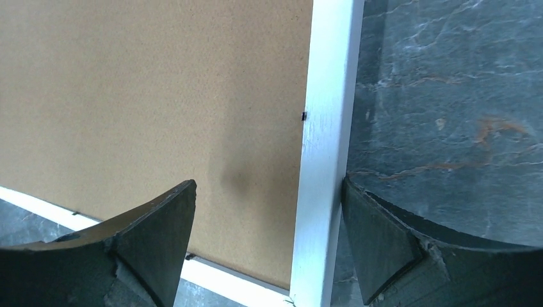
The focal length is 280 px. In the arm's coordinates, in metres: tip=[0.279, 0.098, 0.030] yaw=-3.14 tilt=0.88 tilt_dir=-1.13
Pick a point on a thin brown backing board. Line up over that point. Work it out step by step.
Thin brown backing board: pixel (153, 86)
Where the gripper would land: (272, 183)
Gap right in the picture: about -0.087 m
Gap up in the picture: about 0.057 m
Picture right, in the arm's axes = (cos(yaw), sin(yaw)) = (cos(-3.14), sin(-3.14)) = (-1.000, -0.002)
Picture up, in the arm's axes = (-sin(yaw), cos(yaw)) = (0.002, -1.000)
Move = gap right * picture right + gap up * picture up = -0.087 * (-1.000, -0.002) + 0.057 * (0.002, -1.000) = (0.087, -0.057) m
New position = tip + move = (0.279, 0.098) + (0.087, -0.057) = (0.366, 0.041) m
Length of the move = sqrt(0.087^2 + (-0.057)^2) = 0.104 m
Already lined up (within 0.02 m)? 0.104 >= 0.02, so no
